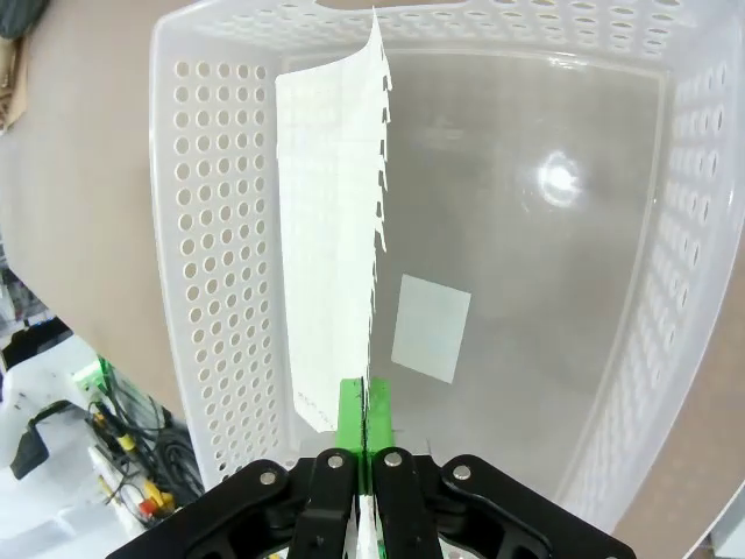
1. Determine whether the small white label is narrower than 5 cm. True or false?
True.
2. what is distance of the paper to the camera
(Unit: cm)
20.9
3. I'd like the distance from the camera to the small white label. (Unit: cm)
20.5
